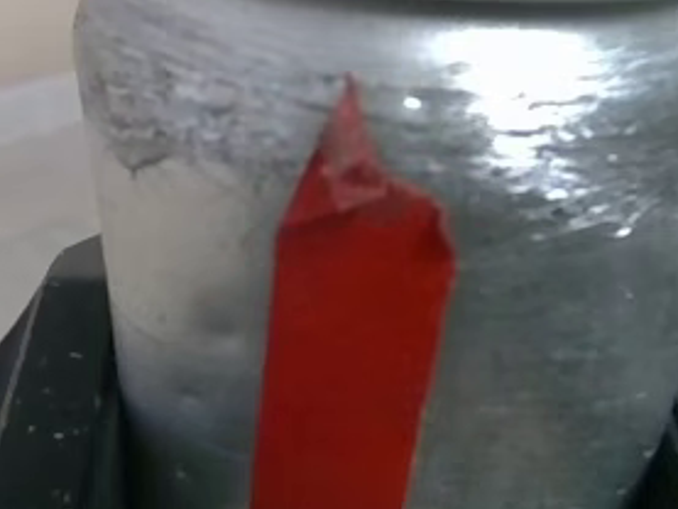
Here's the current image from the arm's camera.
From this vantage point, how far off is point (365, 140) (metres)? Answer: Roughly 0.055 m from the viewpoint.
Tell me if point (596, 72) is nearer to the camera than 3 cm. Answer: No.
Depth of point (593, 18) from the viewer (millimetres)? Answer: Approximately 57 mm.
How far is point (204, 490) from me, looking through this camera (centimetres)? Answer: 6.6 cm.
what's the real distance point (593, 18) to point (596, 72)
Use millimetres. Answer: Around 3 mm, point to point.
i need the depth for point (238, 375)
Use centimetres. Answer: Its depth is about 6.1 cm.
